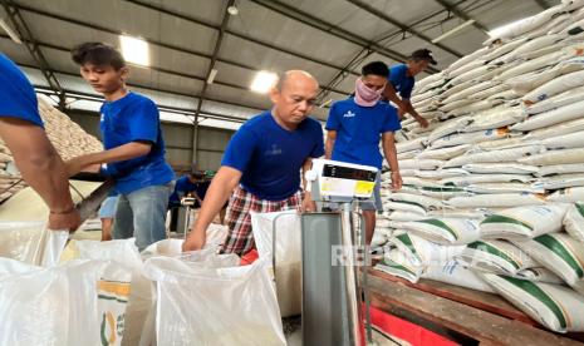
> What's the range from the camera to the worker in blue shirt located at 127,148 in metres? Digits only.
1.74
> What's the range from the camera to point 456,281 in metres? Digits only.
1.87
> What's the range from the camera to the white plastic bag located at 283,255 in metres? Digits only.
1.48
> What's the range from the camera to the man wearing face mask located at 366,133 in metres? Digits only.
2.71
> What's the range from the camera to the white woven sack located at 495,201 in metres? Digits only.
2.39
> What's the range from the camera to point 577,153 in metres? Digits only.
2.01
